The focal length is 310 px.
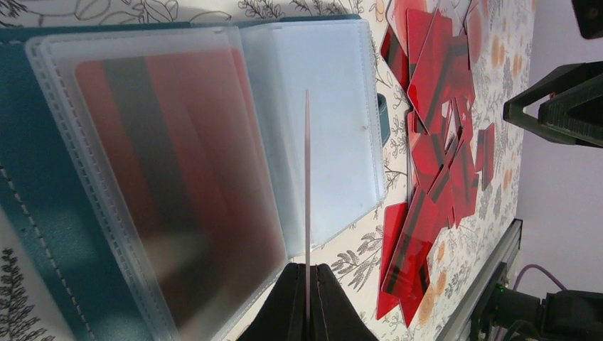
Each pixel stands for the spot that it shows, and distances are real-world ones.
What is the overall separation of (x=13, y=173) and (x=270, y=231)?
7.6 centimetres

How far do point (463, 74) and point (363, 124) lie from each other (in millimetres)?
210

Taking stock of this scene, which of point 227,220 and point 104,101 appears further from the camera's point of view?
point 227,220

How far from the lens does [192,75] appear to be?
0.088 metres

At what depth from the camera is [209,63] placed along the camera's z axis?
0.093 meters

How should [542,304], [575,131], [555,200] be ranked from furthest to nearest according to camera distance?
1. [555,200]
2. [542,304]
3. [575,131]

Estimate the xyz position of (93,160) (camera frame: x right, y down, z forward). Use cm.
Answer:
(-4.9, -0.2, 7.2)

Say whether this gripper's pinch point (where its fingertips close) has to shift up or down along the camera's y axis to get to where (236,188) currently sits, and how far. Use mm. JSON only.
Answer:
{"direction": "up", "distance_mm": 28}

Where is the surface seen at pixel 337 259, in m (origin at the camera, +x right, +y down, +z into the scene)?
(0.020, 0.052, 0.179)

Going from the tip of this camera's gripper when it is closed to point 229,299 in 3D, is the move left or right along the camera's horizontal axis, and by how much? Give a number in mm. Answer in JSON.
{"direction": "left", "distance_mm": 27}

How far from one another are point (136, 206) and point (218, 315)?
47 millimetres

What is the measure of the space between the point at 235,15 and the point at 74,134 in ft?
0.234

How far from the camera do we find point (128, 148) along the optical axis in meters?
0.076

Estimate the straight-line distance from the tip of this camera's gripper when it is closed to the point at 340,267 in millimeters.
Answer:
94

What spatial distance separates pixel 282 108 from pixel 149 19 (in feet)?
0.167

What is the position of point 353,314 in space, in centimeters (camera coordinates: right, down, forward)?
(1.0, 2.9, 6.2)

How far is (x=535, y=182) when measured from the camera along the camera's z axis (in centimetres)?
69.7

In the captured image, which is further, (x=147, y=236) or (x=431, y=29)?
(x=431, y=29)

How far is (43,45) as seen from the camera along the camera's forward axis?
0.209 feet

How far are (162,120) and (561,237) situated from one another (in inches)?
34.75

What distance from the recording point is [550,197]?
0.684m

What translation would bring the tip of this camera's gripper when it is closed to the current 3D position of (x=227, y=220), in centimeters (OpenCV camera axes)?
(-2.7, -1.8, 0.7)

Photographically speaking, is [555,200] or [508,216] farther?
[555,200]

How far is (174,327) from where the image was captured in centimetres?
9.1

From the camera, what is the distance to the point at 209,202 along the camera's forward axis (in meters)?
0.096

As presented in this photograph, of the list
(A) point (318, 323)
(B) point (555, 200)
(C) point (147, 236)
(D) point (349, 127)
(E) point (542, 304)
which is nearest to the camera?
(A) point (318, 323)

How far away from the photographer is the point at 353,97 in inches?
5.73
